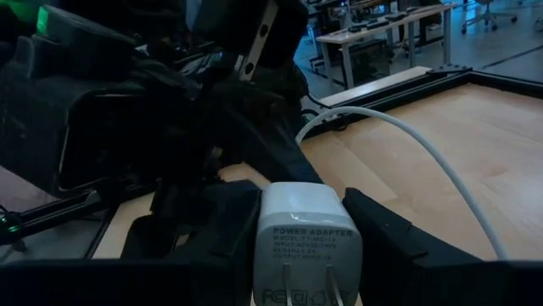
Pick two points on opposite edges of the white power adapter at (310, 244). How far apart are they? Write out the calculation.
Actual span: about 2.9 cm
Edges: (255, 244), (361, 244)
Span in the image = 361 - 255 = 106 px
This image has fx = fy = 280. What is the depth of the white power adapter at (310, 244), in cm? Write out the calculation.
Depth = focal length * actual span / span in the image = 280 * 2.9 / 106 = 7.7 cm
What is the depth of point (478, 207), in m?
0.28
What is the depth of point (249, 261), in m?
0.08
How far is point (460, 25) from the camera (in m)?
4.08
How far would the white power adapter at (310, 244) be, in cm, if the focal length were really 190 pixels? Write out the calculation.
Depth = focal length * actual span / span in the image = 190 * 2.9 / 106 = 5.2 cm
